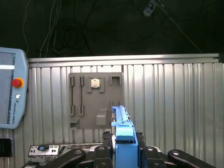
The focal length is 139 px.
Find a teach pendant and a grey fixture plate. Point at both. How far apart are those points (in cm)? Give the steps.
Teach pendant: pixel (10, 94), depth ≈ 50.3 cm
Grey fixture plate: pixel (96, 101), depth ≈ 53.1 cm
Offset across the image ≈ 31.3 cm
Depth offset = 53.1 - 50.3 = 2.8 cm
Total distance = √(offset across the image² + depth offset²) = √(31.3² + 2.8²) = 31.4 cm
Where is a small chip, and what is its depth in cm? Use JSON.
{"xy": [95, 82], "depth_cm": 51.7}
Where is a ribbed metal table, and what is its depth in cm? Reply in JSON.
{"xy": [167, 105], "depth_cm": 54.0}
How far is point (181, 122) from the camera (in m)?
0.542
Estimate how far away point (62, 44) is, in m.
1.362
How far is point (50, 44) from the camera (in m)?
1.366
